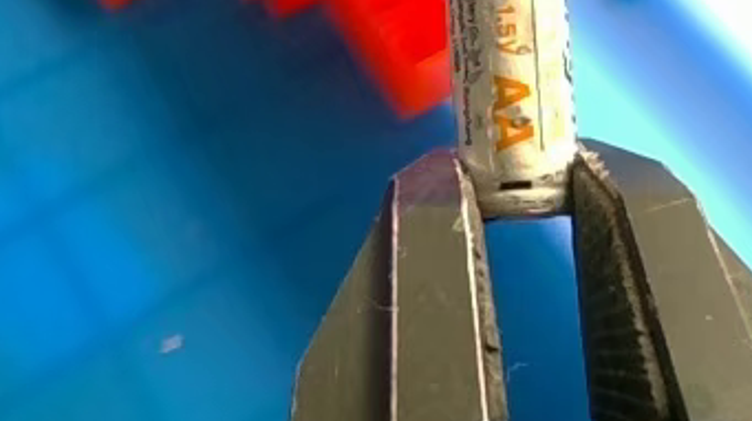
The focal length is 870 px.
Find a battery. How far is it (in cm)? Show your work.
Pixel: (508, 3)
Edge pixels: (449, 9), (563, 0)
Apparent span = √((563 − 449)² + (9 − 0)²) = 114 px
Actual span ≈ 1.3 cm
Depth = focal length × actual span / apparent span = 870 × 1.3 / 114 = 9.9 cm
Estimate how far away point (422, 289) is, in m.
0.07
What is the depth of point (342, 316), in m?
0.07
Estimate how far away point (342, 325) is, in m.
0.07
